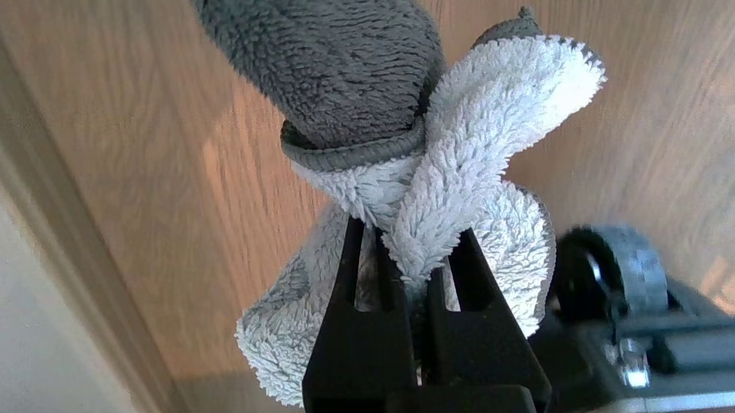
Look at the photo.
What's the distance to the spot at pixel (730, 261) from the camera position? 63.2 cm.
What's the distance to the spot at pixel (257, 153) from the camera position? 43.7 cm.
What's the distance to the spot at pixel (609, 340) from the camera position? 38.8 cm.
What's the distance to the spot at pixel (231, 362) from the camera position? 66.2 cm.
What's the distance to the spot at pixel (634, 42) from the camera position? 40.7 cm.
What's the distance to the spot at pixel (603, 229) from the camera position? 49.6 cm.
